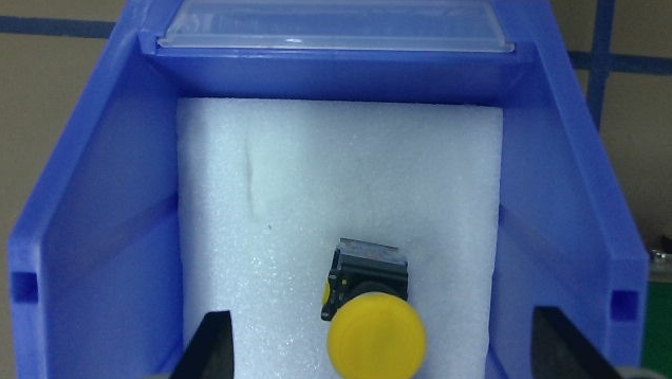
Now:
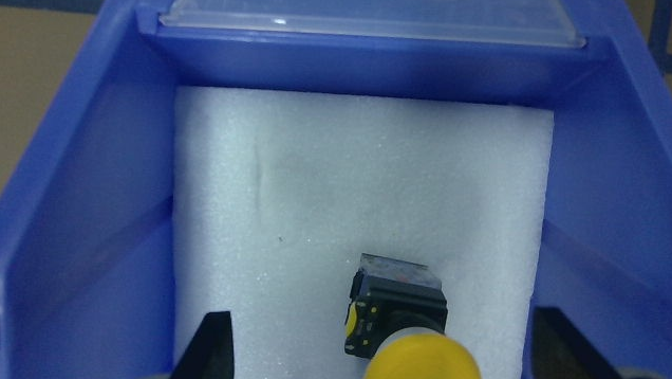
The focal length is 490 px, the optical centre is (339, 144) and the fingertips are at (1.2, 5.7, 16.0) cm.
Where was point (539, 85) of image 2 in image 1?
[485, 86]
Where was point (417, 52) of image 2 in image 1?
[375, 62]
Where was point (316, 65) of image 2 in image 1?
[293, 75]
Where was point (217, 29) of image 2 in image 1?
[206, 48]
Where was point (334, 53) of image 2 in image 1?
[306, 65]
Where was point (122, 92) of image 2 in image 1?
[128, 104]
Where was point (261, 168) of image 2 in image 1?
[251, 166]
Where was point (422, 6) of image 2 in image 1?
[378, 22]
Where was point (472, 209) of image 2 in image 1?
[435, 196]
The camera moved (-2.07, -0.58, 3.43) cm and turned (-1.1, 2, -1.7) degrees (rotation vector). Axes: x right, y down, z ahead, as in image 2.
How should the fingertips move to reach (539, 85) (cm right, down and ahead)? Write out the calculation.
In image 1: (485, 86)
Lens distortion: small
Without the rotation = (485, 86) rotated by (1.1, -2, 1.7) degrees = (469, 81)
Disparity in x = 469 − 539 = -70 px
Pixels from centre = 469 − 339 = 130 px
Depth = (focal length × move right − pixels from centre × move ahead) / disparity = (490 × (-2.07) − 130 × 3.43) / (-70) = (-1014.3 − 445.9) / (-70) = -1460.2 / (-70) = 20.9 cm
Right of the camera = (x − centre x) × depth / focal length = (539 − 339) × 20.9 / 490 = 8.5 cm
Down from the camera = (y − centre y) × depth / focal length = (85 − 144) × 20.9 / 490 = -2.5 cm
Offset = (right, down, depth) − fingertips = (8.5, -2.5, 20.9) − (1.2, 5.7, 16.0) = (7.3, -8.2, 4.9) cm
Between the fingers? no
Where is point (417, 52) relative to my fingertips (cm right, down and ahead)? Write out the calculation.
In image 1: (375, 62)
Lens distortion: small
Without the rotation = (375, 62) rotated by (1.1, -2, 1.7) degrees = (360, 53)
Disparity in x = 360 − 417 = -57 px
Pixels from centre = 360 − 339 = 21 px
Depth = (focal length × move right − pixels from centre × move ahead) / disparity = (490 × (-2.07) − 21 × 3.43) / (-57) = (-1014.3 − 72.03) / (-57) = -1086.33 / (-57) = 19.1 cm
Right of the camera = (x − centre x) × depth / focal length = (417 − 339) × 19.1 / 490 = 3.0 cm
Down from the camera = (y − centre y) × depth / focal length = (52 − 144) × 19.1 / 490 = -3.6 cm
Offset = (right, down, depth) − fingertips = (3.0, -3.6, 19.1) − (1.2, 5.7, 16.0) = (1.8, -9.3, 3.1) cm
Between the fingers? no
